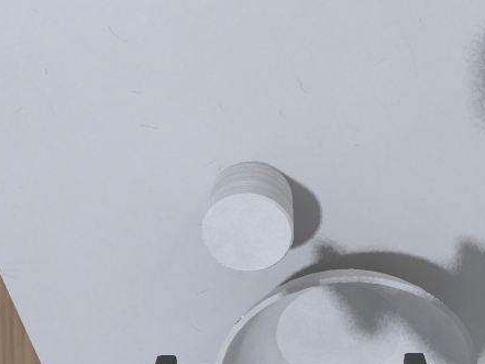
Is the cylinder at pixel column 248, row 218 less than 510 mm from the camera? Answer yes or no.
yes
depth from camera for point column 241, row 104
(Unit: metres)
0.227 m
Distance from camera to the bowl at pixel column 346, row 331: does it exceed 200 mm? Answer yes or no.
yes
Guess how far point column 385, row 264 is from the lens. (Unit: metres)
0.260 m
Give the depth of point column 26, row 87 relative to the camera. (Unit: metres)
0.230 m
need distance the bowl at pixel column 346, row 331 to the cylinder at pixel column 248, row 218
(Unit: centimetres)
10.1 cm
